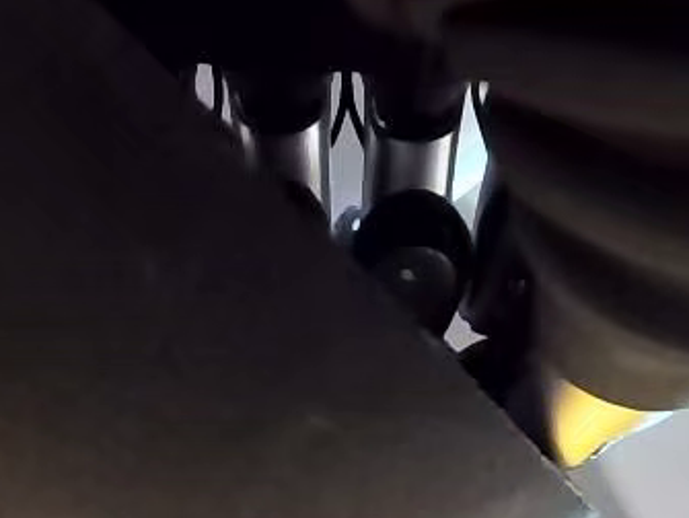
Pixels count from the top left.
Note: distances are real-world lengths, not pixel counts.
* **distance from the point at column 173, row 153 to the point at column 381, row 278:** 3.4 cm
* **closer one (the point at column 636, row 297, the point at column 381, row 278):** the point at column 636, row 297
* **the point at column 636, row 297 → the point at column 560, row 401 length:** 2.3 cm
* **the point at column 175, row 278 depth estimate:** 7.3 cm
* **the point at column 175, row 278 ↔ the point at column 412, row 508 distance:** 4.2 cm
